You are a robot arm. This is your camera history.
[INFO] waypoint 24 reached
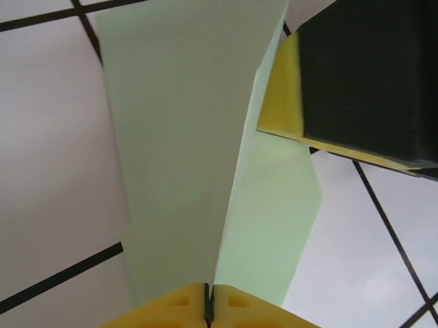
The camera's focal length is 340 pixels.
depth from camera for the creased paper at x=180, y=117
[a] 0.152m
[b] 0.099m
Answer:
[a] 0.152m
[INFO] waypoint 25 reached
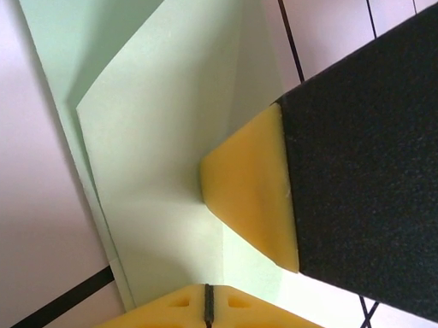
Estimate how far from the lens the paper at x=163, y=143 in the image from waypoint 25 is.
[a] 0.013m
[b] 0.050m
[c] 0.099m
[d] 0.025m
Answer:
[c] 0.099m
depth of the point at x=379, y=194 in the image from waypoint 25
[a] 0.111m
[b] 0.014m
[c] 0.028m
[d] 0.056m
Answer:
[d] 0.056m
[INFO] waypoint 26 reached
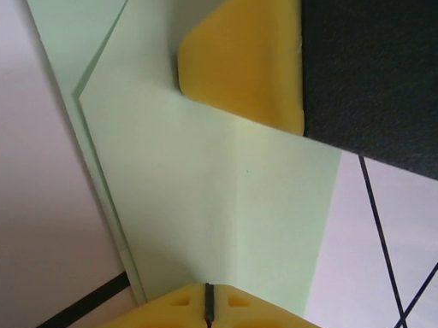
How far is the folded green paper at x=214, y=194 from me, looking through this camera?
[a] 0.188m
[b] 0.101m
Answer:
[b] 0.101m
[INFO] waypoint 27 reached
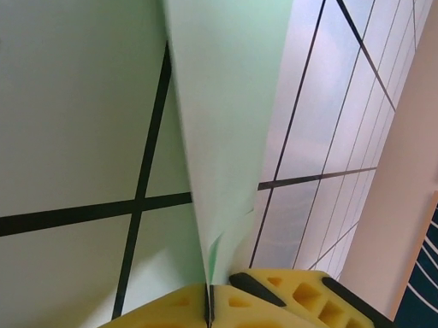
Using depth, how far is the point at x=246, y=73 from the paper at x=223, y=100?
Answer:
0.016m.
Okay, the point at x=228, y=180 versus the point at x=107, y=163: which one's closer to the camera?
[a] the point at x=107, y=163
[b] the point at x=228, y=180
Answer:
[a] the point at x=107, y=163
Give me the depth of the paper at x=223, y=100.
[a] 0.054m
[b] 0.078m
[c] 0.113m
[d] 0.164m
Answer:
[c] 0.113m
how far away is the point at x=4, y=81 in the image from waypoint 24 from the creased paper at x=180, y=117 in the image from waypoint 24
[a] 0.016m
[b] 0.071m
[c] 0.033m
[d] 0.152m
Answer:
[b] 0.071m
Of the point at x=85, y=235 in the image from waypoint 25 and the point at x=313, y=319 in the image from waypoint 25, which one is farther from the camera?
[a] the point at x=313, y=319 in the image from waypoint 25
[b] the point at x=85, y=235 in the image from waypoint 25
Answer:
[a] the point at x=313, y=319 in the image from waypoint 25
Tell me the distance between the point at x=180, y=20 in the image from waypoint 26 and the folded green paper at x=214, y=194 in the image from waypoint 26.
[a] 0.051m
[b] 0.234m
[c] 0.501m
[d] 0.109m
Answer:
[a] 0.051m
